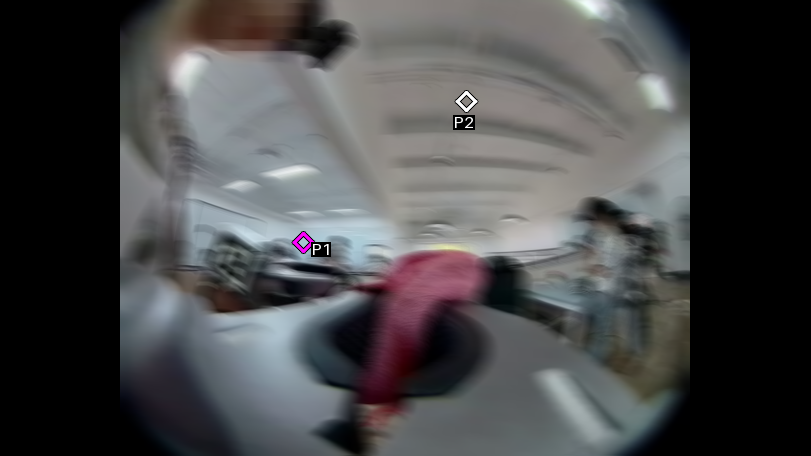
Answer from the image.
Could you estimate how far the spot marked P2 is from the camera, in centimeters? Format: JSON {"value_cm": 189}
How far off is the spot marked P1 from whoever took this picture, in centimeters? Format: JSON {"value_cm": 535}
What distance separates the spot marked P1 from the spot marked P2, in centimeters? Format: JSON {"value_cm": 701}
